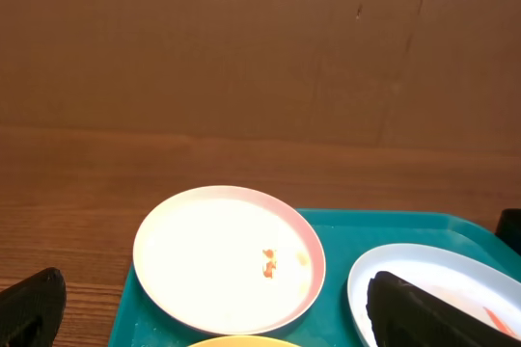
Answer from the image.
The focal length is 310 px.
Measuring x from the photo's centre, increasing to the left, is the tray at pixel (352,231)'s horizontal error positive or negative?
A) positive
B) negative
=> B) negative
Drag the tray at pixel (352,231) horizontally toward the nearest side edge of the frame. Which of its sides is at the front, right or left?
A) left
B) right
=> B) right
